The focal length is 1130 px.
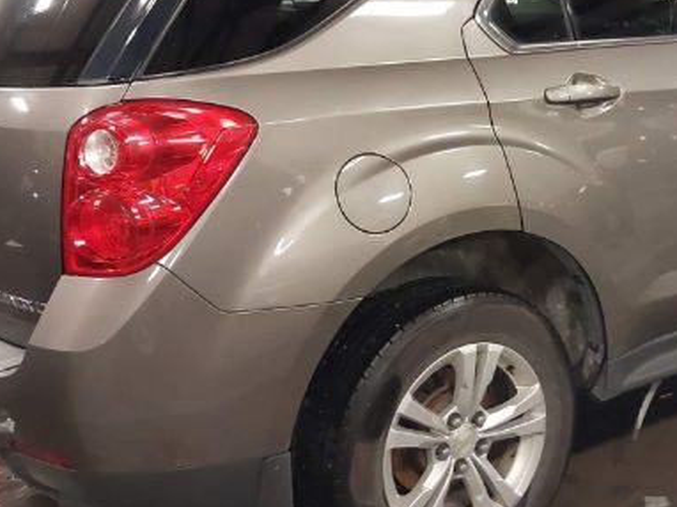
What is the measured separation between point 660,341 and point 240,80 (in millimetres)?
1287

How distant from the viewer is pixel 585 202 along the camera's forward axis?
2493 mm

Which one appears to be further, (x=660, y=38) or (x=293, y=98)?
(x=660, y=38)

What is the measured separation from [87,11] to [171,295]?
24.7 inches

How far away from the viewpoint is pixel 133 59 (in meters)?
2.17

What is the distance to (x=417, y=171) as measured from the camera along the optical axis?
2.27m

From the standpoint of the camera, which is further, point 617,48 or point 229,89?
point 617,48

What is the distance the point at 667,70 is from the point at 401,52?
0.73 metres

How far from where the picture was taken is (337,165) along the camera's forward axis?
219 centimetres

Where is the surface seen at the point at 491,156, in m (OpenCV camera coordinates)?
(0.32, -0.20, 2.35)

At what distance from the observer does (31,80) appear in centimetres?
232

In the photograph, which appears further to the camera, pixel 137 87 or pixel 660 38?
pixel 660 38

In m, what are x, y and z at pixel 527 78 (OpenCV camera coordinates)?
(0.41, -0.38, 2.44)

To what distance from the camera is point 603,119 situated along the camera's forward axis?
2520mm

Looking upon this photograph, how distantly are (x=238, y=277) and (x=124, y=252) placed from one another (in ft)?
0.68

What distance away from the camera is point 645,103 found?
258 cm

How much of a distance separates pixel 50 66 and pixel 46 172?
0.24 m

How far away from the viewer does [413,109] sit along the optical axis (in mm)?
2285

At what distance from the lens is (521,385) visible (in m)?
2.52

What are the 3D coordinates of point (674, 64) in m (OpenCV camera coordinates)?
(0.81, -0.46, 2.65)

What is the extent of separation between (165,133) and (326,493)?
2.58ft
